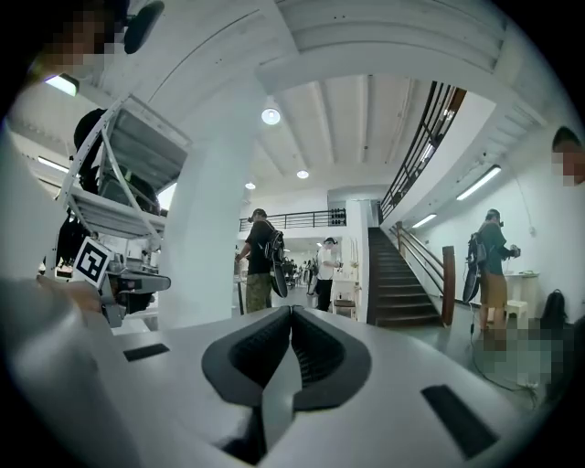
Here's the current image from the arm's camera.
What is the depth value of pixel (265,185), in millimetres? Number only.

7281

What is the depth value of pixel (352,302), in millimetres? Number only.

2035

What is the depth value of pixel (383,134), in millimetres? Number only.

4220

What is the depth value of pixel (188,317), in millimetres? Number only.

358

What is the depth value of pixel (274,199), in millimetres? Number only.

6974

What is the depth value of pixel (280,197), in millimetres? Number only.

6913

